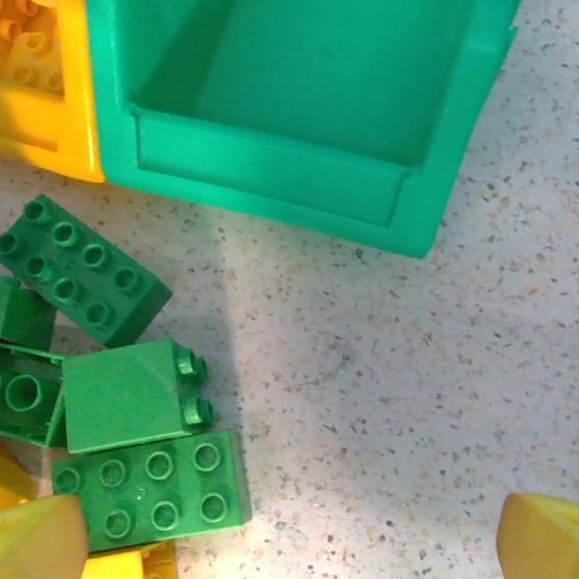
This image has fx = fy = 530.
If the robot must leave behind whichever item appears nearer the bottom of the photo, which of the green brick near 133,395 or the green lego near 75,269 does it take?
The green lego.
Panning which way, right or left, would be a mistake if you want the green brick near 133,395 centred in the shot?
Right.
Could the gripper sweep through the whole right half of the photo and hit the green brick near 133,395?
No.
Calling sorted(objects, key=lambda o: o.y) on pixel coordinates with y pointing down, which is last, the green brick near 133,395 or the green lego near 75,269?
The green brick.
